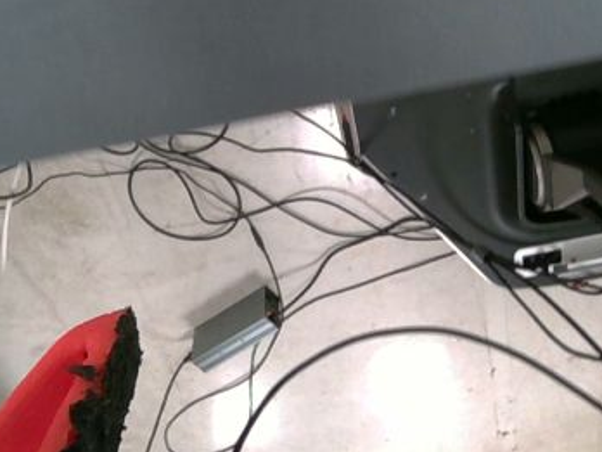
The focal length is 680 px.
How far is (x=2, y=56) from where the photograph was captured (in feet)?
0.791

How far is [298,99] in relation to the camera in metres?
0.258

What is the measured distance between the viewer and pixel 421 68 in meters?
0.252

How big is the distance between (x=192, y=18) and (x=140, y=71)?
29 mm

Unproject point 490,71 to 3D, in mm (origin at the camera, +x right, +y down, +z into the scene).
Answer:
(73, -59, 255)

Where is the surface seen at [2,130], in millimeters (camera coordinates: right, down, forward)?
(-115, -37, 260)

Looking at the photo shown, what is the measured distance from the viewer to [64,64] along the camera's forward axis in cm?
24.4

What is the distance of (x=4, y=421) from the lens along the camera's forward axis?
72 millimetres

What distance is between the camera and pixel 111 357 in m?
0.084

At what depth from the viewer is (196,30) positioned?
24.0 centimetres

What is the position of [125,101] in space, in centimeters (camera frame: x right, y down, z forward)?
(-6.6, -4.7, 25.4)

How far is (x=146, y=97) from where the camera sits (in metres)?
0.254

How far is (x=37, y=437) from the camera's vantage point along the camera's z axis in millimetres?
71
